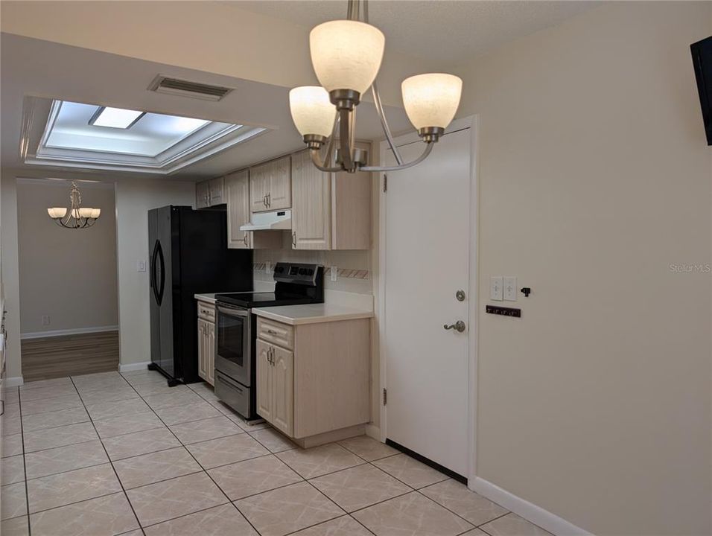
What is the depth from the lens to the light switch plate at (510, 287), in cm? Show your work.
Opposite edges: (509, 277), (509, 301)
Real size across the view ≈ 12.1 cm
Size in the image = 301 - 277 = 24 px
Focal length ≈ 510 px
Depth = focal length × real size / size in the image = 510 × 12.1 / 24 = 257.1 cm
